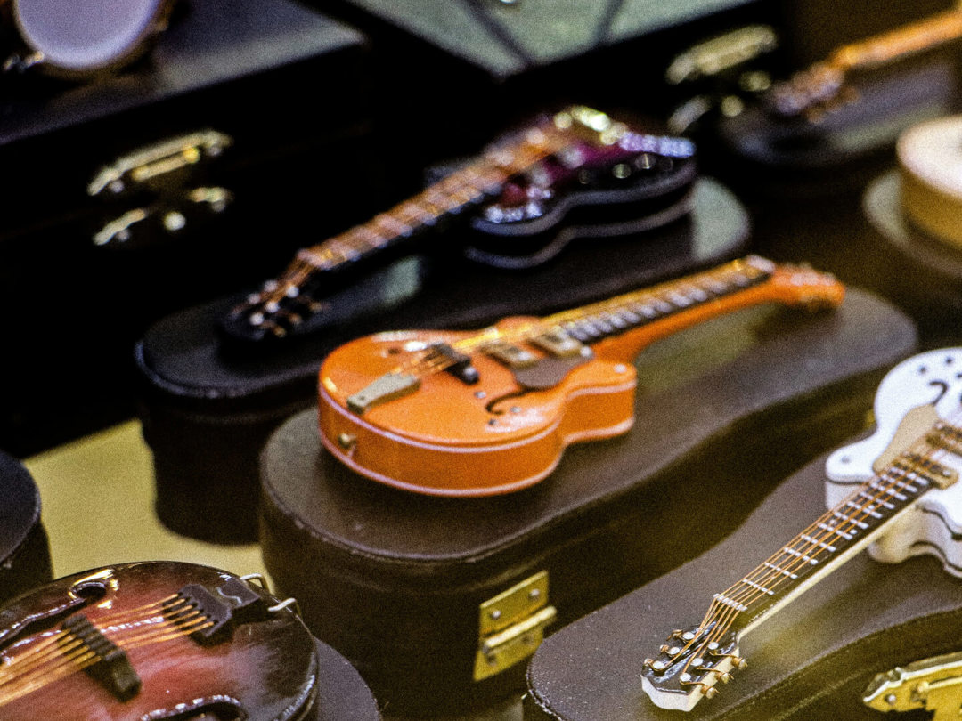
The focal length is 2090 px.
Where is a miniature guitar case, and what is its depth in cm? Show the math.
Position in the image: (570, 516)
Edges: (308, 619), (914, 342)
Size in the image = sqrt((914 - 308)**2 + (619 - 342)**2) = 666 px
Real size ~ 16.0 cm
Distance = focal length * real size / size in the image = 2090 * 16.0 / 666 = 50.2 cm
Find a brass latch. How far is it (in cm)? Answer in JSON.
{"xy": [947, 684], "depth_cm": 46.7}
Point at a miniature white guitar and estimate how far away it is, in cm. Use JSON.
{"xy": [934, 490], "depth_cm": 46.8}
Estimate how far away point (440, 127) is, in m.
0.610
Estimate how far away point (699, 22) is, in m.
0.631
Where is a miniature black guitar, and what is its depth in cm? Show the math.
Position in the image: (501, 203)
Edges: (224, 322), (685, 141)
Size in the image = sqrt((685 - 224)**2 + (322 - 141)**2) = 495 px
Real size ~ 13.6 cm
Distance = focal length * real size / size in the image = 2090 * 13.6 / 495 = 57.4 cm
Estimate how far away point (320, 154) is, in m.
0.584
